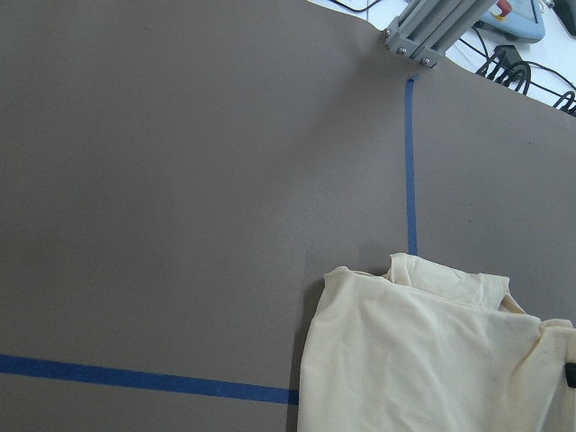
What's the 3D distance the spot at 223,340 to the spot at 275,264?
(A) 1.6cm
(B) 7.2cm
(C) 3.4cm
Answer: (B)
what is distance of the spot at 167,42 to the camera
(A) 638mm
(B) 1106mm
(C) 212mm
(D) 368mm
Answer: (D)
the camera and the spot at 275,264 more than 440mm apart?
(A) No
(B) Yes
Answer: (A)
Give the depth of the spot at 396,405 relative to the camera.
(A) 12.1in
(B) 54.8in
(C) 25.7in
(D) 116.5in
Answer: (A)
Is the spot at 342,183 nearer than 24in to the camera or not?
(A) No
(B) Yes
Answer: (B)
